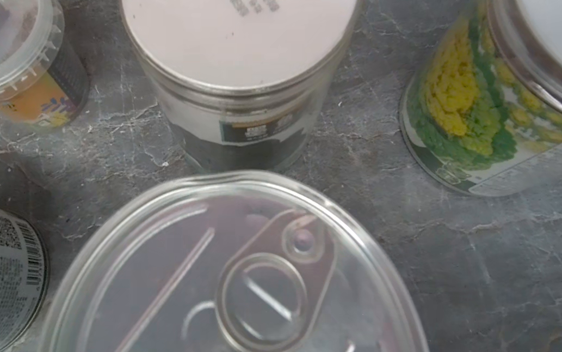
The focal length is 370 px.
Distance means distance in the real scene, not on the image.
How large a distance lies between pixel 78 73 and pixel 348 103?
163mm

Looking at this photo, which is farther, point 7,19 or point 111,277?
point 7,19

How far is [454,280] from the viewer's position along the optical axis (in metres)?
0.207

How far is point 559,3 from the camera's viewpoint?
137 millimetres

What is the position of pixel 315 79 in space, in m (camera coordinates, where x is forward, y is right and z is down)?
(0.128, 0.011, -0.031)

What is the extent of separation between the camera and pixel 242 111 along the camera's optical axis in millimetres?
127

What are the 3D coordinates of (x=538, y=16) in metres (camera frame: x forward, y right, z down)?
(0.136, 0.085, -0.050)

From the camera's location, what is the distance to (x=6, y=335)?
0.537 feet

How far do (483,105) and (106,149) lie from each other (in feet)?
0.632

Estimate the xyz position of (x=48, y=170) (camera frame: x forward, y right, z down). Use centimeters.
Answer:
(20.1, -14.0, -0.3)

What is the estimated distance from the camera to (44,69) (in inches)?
6.38

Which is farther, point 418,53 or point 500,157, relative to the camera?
point 418,53

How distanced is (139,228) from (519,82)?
139 millimetres

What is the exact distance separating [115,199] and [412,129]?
17.3 cm

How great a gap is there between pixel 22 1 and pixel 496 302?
27.9 centimetres

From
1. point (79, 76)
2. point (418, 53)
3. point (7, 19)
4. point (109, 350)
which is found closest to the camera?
point (109, 350)

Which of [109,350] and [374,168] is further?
[374,168]

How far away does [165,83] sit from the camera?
0.122 meters

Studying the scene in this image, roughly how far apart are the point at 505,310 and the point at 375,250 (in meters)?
0.159

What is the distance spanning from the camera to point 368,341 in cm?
7.7

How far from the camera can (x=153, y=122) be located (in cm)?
21.6

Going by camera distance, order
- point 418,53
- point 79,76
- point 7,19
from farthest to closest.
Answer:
point 418,53
point 79,76
point 7,19

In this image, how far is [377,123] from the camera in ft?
0.754
